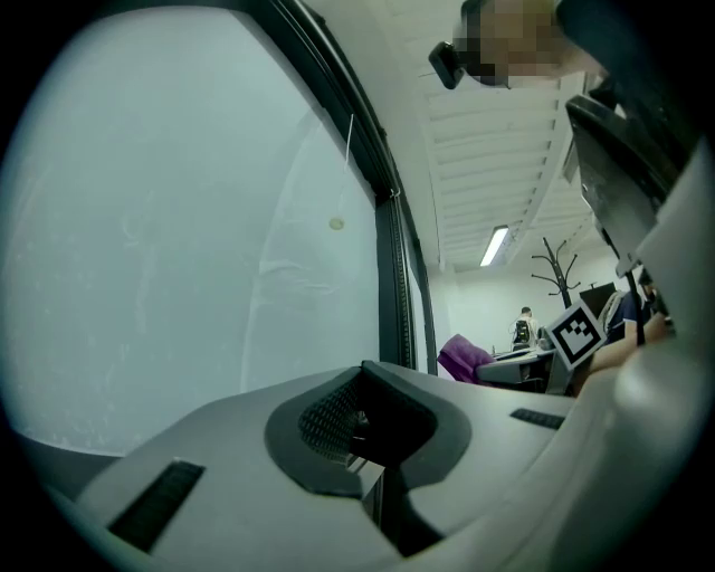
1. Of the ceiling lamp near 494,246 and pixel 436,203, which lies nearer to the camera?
pixel 436,203
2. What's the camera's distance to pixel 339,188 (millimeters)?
380mm
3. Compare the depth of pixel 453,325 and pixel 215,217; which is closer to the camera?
pixel 215,217
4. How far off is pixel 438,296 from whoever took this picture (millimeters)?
2421mm
